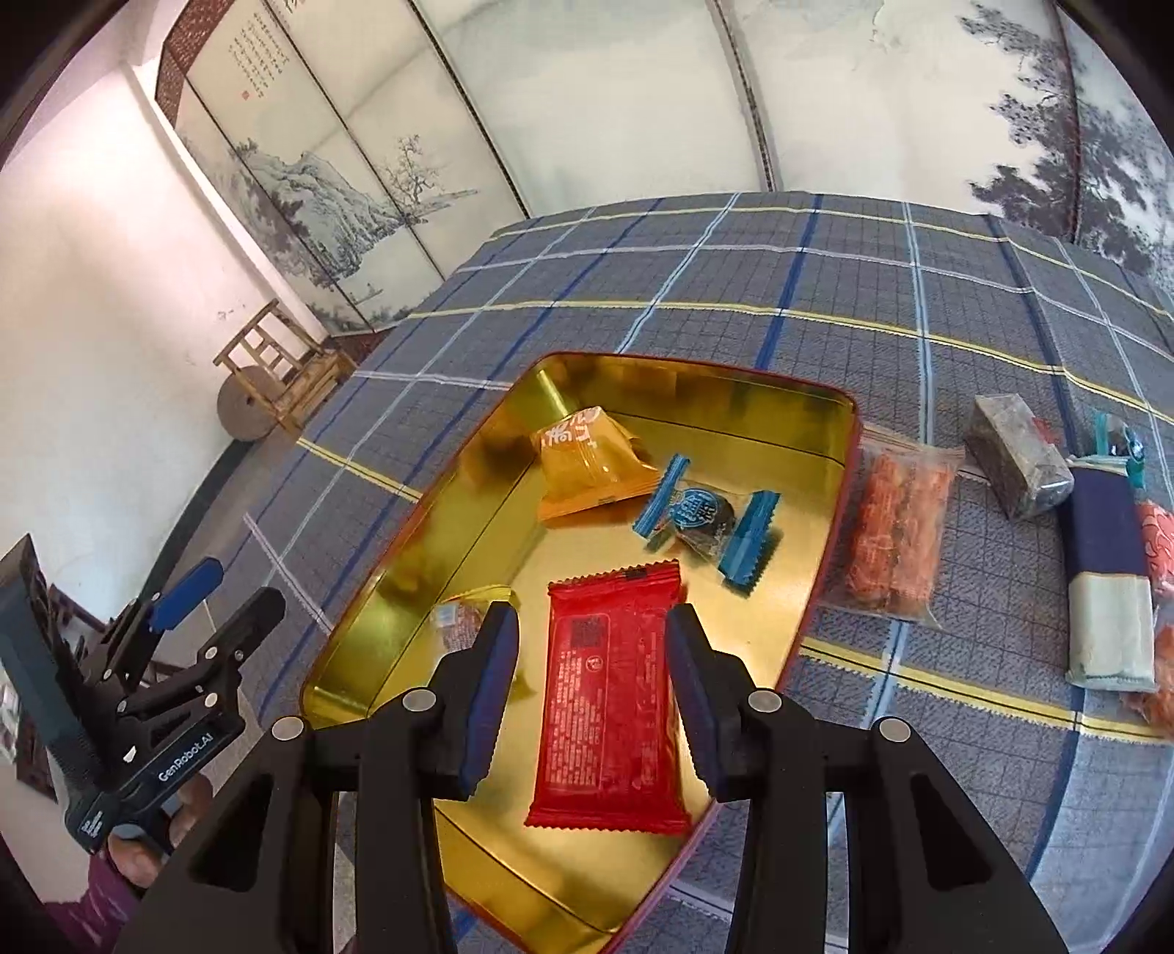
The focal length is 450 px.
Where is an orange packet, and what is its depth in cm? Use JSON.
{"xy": [588, 459], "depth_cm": 22.0}
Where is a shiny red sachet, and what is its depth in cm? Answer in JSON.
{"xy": [609, 770], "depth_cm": 14.4}
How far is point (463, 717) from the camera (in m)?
0.07
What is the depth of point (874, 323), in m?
0.24
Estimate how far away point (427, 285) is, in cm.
123.3
